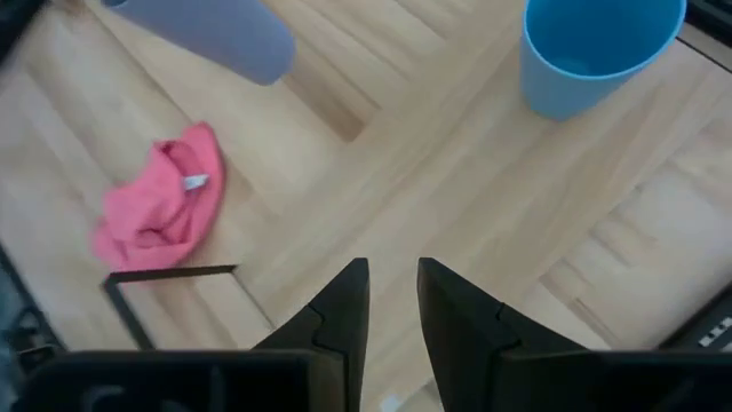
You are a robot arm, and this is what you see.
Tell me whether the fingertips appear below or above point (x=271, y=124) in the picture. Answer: Below.
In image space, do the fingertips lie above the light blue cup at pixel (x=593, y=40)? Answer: No.
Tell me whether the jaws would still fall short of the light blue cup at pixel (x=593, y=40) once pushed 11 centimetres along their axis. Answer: Yes.
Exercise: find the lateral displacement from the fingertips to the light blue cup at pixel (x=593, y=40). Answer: Right 6.2 inches.
